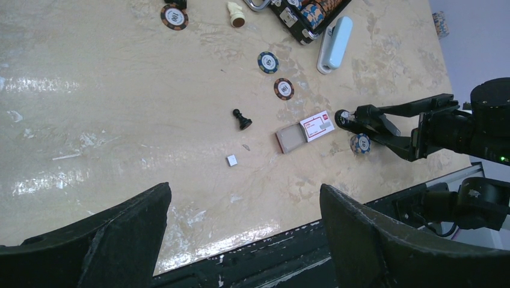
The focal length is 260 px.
How far must you still advance to be level with the black pawn at column 245, row 122? I need it in millimeters. No need to be exact. Return JSON. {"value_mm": 202}
Say whether the black pawn at column 245, row 122 is left of the gripper. Return JSON. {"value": true}
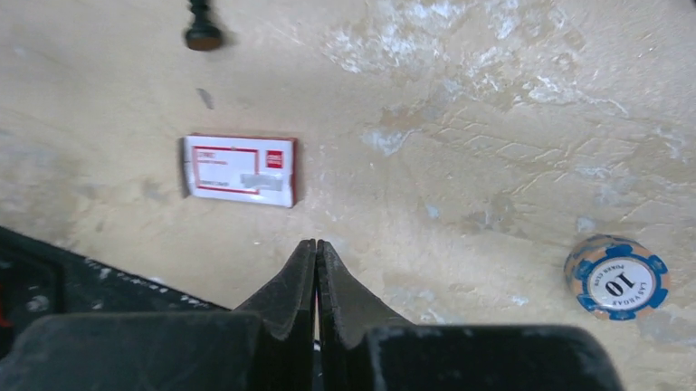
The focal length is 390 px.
How far must you still advance to be level with the black pawn at column 204, row 33? I need it in millimeters. No need to be exact. Return JSON. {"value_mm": 127}
Say whether the black pawn at column 204, row 33 is left of the gripper. Return JSON. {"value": true}
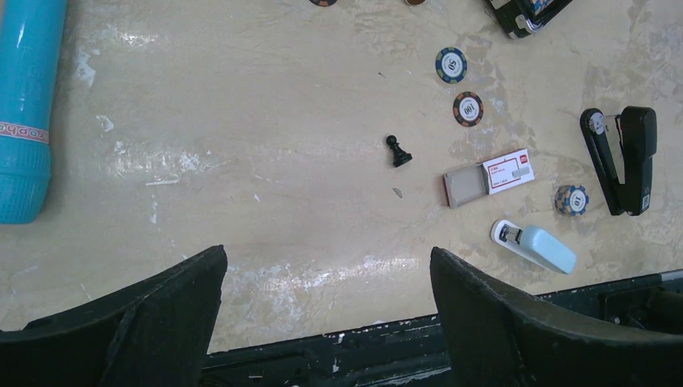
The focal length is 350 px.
How far must you still advance to be level with the turquoise tube at column 31, row 27? I need it in millimeters. No need to be exact. Return JSON. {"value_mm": 173}
Say whether the black pawn at column 402, row 156 is left of the gripper. Return JSON. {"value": false}
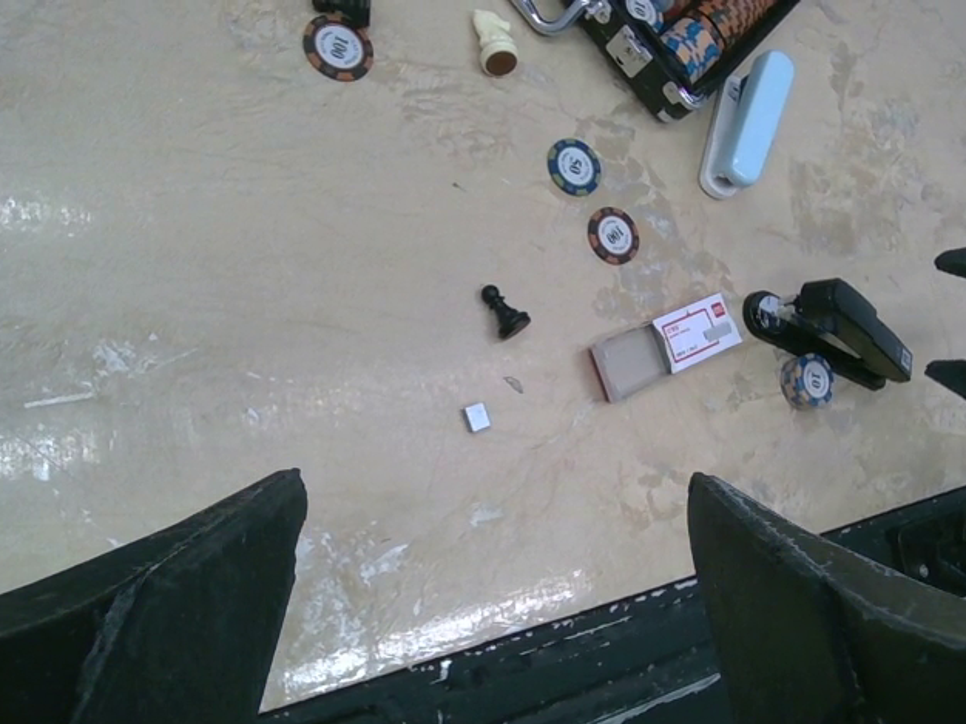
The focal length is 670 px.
How far must you still advance to be level with the black pawn at column 514, row 320? I need it in millimeters. No need to be exact. Return JSON. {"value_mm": 202}
Say whether the stapler at column 823, row 323 is left of the gripper. Return JSON. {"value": false}
